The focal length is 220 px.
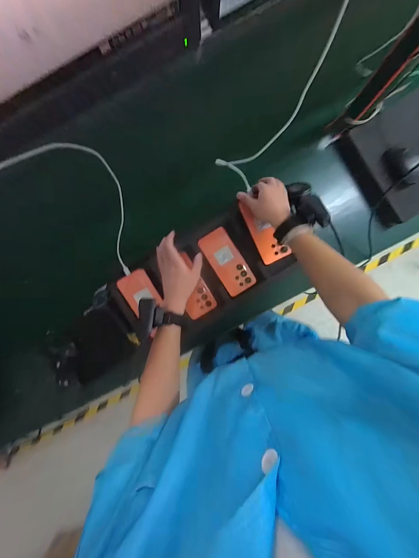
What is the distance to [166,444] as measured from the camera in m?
0.271

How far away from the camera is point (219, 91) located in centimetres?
48.1

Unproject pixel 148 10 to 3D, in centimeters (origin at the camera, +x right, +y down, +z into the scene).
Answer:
(-4.7, -20.4, 16.5)

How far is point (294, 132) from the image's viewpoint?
0.620 m

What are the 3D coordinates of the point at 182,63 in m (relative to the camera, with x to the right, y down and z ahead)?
(-0.054, -0.440, 0.442)

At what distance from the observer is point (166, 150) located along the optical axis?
1.705 feet

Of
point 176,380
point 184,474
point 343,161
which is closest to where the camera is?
point 184,474

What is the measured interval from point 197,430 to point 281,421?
4.22 inches

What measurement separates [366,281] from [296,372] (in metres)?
0.175

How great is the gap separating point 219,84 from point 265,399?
0.612 metres

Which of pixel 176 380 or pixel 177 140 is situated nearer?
pixel 176 380

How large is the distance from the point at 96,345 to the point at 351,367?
2.085 ft

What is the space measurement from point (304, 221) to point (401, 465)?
0.354m

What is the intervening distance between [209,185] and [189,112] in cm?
16.3

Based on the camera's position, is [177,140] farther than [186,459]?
Yes

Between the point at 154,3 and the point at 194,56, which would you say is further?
the point at 194,56

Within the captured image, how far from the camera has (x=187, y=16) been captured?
0.597 feet

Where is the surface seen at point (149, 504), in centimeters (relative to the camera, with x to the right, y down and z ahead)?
(-5.8, 21.8, 20.9)

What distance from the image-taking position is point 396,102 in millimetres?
640

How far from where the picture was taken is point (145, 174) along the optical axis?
51.1 cm

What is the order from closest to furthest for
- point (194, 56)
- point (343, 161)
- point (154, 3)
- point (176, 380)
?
1. point (154, 3)
2. point (176, 380)
3. point (194, 56)
4. point (343, 161)

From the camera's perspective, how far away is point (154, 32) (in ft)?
0.594

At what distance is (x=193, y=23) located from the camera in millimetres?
188
